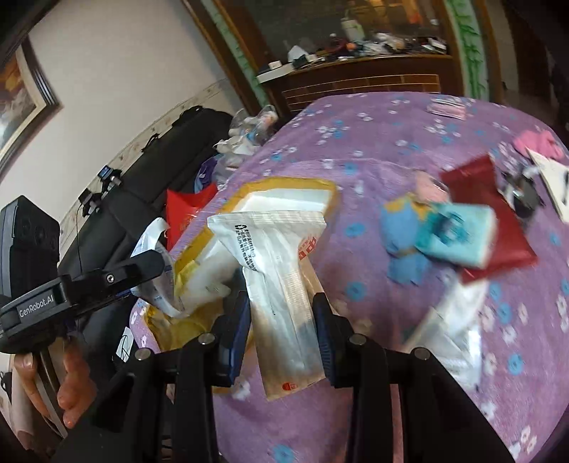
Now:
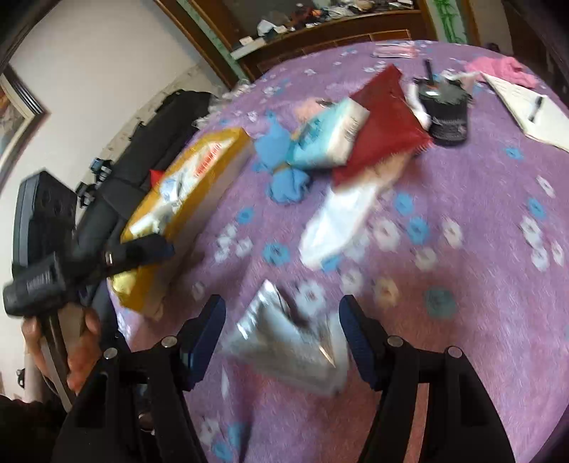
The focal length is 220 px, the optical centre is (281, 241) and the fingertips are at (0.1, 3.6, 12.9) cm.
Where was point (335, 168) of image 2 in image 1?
[469, 268]
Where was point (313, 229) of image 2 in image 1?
[441, 314]
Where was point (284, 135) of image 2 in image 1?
[413, 217]
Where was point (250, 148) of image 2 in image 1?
[337, 204]
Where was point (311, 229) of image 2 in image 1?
[439, 314]
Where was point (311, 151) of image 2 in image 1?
[460, 252]
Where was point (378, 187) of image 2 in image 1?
[486, 281]
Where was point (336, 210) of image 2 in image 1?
[461, 300]
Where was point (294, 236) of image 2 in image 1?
[420, 319]
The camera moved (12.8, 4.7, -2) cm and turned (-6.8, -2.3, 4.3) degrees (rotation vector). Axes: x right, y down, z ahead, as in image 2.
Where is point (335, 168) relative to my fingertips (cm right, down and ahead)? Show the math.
Same point in image 1: (469, 268)
Lens distortion: too large to triangulate
Depth ≈ 15.0 cm
Right of the camera ≈ 3.9 cm
Down from the camera ≈ -5.3 cm
From the fingertips = (right, down, depth) − fingertips = (3.9, -5.3, 15.0) − (0.1, 3.6, 12.9) = (3.8, -8.9, 2.1) cm
Would closing now pinch that exact spot? no
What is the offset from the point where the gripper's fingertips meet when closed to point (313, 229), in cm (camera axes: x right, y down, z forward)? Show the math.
Same point in image 1: (441, 314)
Lens distortion: too large to triangulate
Depth ≈ 16.9 cm
Right of the camera = (x − centre x) × depth / focal length = (313 − 281) × 16.9 / 220 = 2.5 cm
Down from the camera = (y − centre y) × depth / focal length = (229 − 241) × 16.9 / 220 = -0.9 cm
From the fingertips = (right, down, depth) − fingertips = (2.5, -0.9, 16.9) − (0.1, 3.6, 12.9) = (2.4, -4.5, 4.0) cm
Would closing now pinch that exact spot? no
